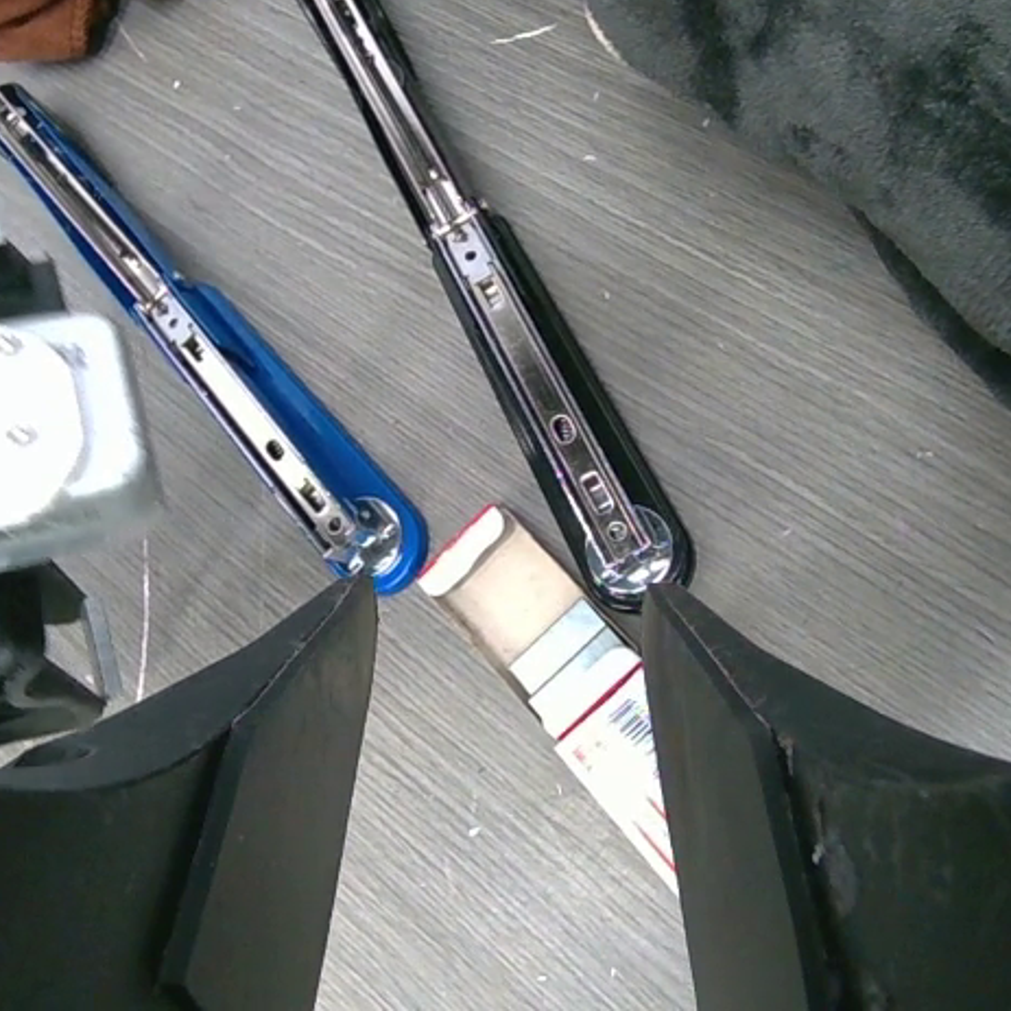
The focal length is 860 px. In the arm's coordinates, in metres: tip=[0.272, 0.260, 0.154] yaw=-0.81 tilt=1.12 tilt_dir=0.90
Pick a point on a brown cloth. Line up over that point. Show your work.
Brown cloth: pixel (18, 12)
Going straight down, the gripper lands at: (628, 640)
Offset right in the image ≈ -0.248 m
Offset up in the image ≈ 0.267 m
Image right, in the arm's axes = (cos(yaw), sin(yaw)) = (cos(-0.81), sin(-0.81)) = (0.689, -0.724)
Image up, in the arm's axes = (-sin(yaw), cos(yaw)) = (0.724, 0.689)
Move = offset right × image right + offset up × image up = -0.248 × (0.689, -0.724) + 0.267 × (0.724, 0.689) = (0.022, 0.364) m
New position = tip + move = (0.272, 0.260) + (0.022, 0.364) = (0.294, 0.624) m
Length of the move = √(0.022² + 0.364²) = 0.365 m
Lined up already (within 0.02 m)? 0.365 ≥ 0.02, so no
